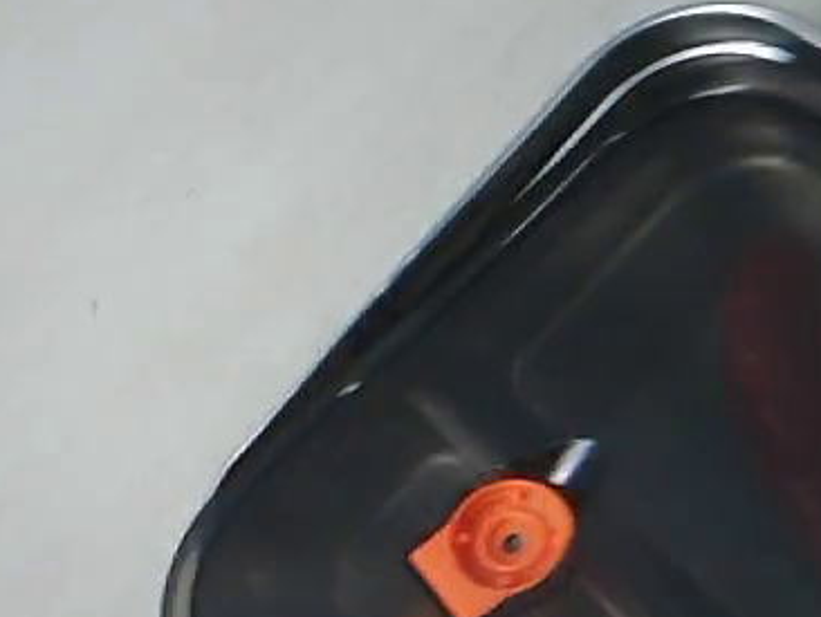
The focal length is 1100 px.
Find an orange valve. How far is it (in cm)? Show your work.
Location: (508, 535)
Edges: (458, 509), (534, 585)
Apparent span = √((534 - 458)² + (585 - 509)²) = 107 px
True span ≈ 2.4 cm
Distance = focal length × true span / apparent span = 1100 × 2.4 / 107 = 24.7 cm
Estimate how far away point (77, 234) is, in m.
0.479
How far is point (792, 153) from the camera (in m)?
0.297
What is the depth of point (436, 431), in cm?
31.1
